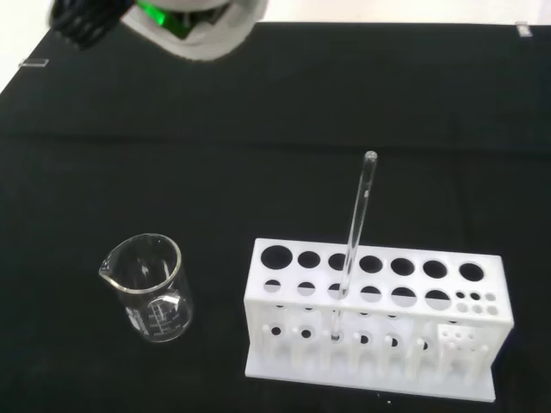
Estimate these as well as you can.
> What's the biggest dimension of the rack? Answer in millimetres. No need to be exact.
Roughly 225 millimetres.
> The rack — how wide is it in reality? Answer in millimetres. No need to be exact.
Roughly 133 millimetres.
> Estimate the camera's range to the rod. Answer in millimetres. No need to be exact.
Roughly 402 millimetres.
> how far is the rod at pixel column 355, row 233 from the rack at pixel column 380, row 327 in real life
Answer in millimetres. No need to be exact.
Roughly 157 millimetres.
